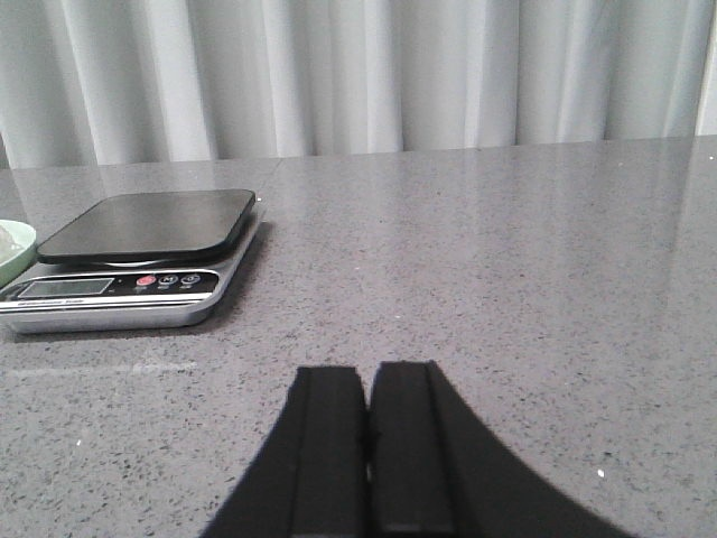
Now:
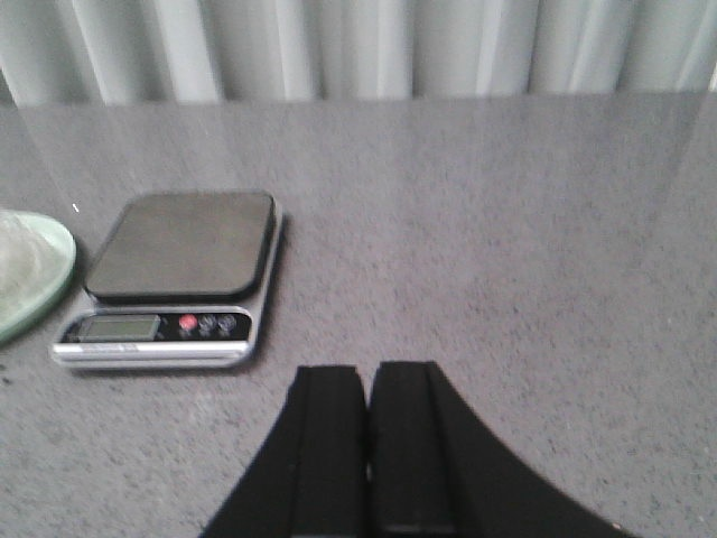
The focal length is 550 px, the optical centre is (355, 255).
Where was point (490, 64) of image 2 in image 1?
[476, 117]
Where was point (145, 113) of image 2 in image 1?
[136, 169]
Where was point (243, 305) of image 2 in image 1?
[211, 268]
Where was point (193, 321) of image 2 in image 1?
[152, 279]
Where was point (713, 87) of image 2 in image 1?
[699, 133]
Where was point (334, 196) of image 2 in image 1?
[321, 209]
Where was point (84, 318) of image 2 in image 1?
[28, 282]
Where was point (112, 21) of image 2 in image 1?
[113, 86]
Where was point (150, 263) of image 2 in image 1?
[112, 234]
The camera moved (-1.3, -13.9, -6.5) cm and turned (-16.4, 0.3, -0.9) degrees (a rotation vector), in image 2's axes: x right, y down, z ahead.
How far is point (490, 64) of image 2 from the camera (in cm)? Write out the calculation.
Same point in image 1: (476, 117)
Lens distortion: small
Without the rotation = (476, 117) rotated by (16.4, -0.3, 0.9) degrees = (492, -66)
Parallax in y = -66 − 64 = -130 px
Pixels from centre = -66 − 255 = -321 px
Depth = (focal length × move down − pixels from centre × move ahead) ÷ parallax = (550 × (-13.9) − (-321) × (-6.5)) ÷ (-130) = (-7645 − 2086.5) ÷ (-130) = -9731.5 ÷ (-130) = 74.9 cm
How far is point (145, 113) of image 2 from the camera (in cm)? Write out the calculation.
Same point in image 1: (136, 169)
Lens distortion: small
Without the rotation = (136, 169) rotated by (16.4, -0.3, 0.9) degrees = (115, -9)
Parallax in y = -9 − 113 = -122 px
Pixels from centre = -9 − 255 = -264 px
Depth = (focal length × move down − pixels from centre × move ahead) ÷ parallax = (550 × (-13.9) − (-264) × (-6.5)) ÷ (-122) = (-7645 − 1716) ÷ (-122) = -9361 ÷ (-122) = 76.7 cm
